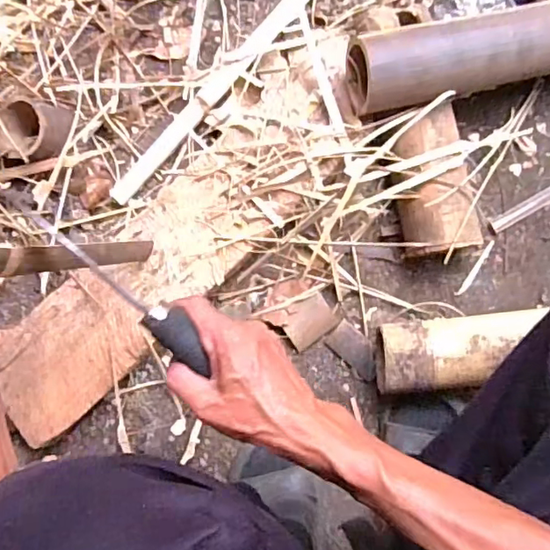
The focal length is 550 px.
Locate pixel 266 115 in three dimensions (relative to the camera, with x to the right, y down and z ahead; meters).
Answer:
(-0.010, -0.182, 0.627)

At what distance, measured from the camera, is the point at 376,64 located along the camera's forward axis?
1.794 ft

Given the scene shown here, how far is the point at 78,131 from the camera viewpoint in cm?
66.0

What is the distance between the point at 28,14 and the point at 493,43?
537 mm

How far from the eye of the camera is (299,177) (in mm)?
614

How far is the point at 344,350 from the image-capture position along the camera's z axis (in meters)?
0.673

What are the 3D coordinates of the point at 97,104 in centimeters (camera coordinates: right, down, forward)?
(-22.0, -21.1, 67.5)

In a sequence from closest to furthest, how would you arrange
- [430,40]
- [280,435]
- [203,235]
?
1. [280,435]
2. [430,40]
3. [203,235]

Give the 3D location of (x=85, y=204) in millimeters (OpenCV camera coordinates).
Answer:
(-228, -85, 659)

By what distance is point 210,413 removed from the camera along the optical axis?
38.2cm

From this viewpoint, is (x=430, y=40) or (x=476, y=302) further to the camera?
(x=476, y=302)

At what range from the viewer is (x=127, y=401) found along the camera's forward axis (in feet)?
2.151

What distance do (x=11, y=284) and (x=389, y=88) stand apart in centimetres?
48.6

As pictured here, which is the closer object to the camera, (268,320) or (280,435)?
(280,435)

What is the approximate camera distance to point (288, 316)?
0.662 m

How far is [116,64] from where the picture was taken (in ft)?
2.250

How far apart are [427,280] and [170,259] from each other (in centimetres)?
30.5

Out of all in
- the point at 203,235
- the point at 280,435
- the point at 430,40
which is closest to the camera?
the point at 280,435

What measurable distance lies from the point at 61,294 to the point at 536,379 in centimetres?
47.6

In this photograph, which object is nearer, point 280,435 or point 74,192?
point 280,435

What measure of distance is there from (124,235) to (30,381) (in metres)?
0.191

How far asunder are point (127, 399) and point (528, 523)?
45.4cm

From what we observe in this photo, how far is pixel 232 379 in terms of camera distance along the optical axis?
37.9 cm
